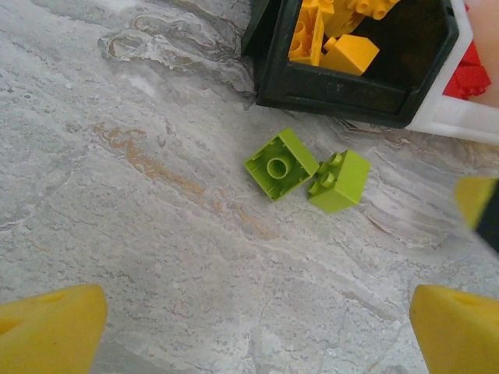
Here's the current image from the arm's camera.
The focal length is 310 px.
If someone blew on the yellow-orange lego @ (351, 54) from the side facing away from the middle of the photo, which way would it drift in the image, left or right? Left
If the image is read out row by row starting from the top, is the lime green brick @ (283, 165) reached after the yellow-orange lego @ (351, 54)? Yes
If objects were handed over in order from the top of the image to the bottom, which of the orange lego @ (306, 47) or the lime green brick @ (283, 165) would be handed over last? The lime green brick
In standard image coordinates, is the x value of the yellow-orange lego @ (351, 54) greater than half the image width? Yes
